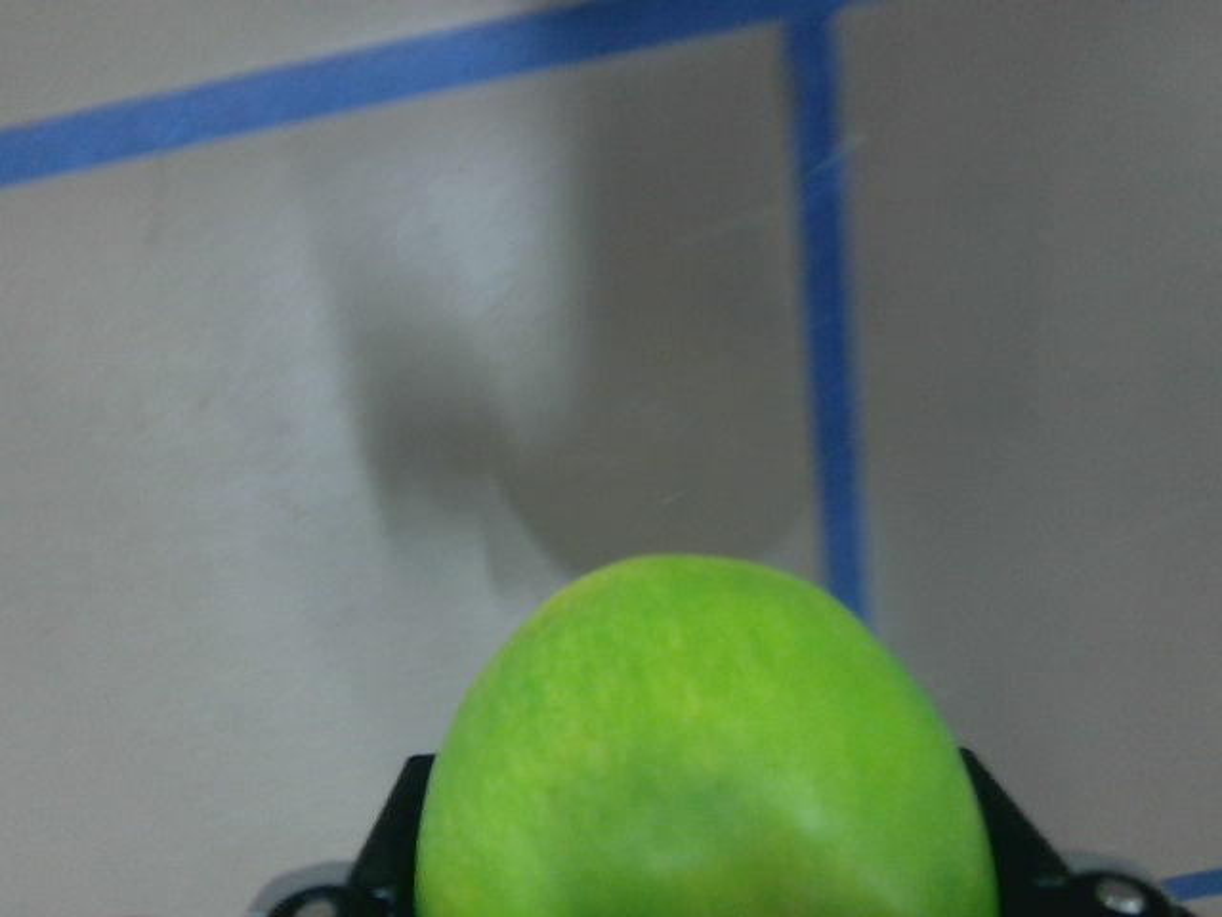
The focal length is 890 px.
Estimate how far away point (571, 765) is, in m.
0.130
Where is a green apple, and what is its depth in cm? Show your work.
Location: (694, 740)
Edge pixels: (447, 736), (949, 736)
Size in the image = 949 - 447 = 502 px
Actual size ≈ 8.2 cm
Depth = focal length · actual size / size in the image = 890 · 8.2 / 502 = 14.5 cm
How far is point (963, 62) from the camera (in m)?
0.176
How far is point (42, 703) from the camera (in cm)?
21.6
